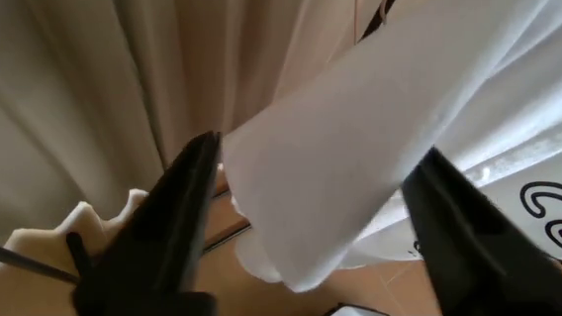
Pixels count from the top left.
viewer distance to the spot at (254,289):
116 centimetres
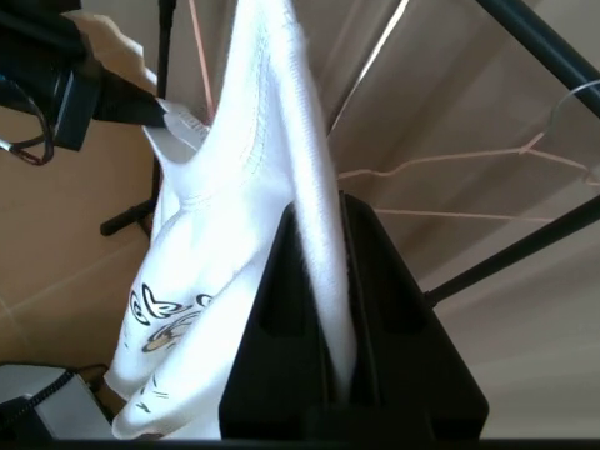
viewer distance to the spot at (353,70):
78 centimetres
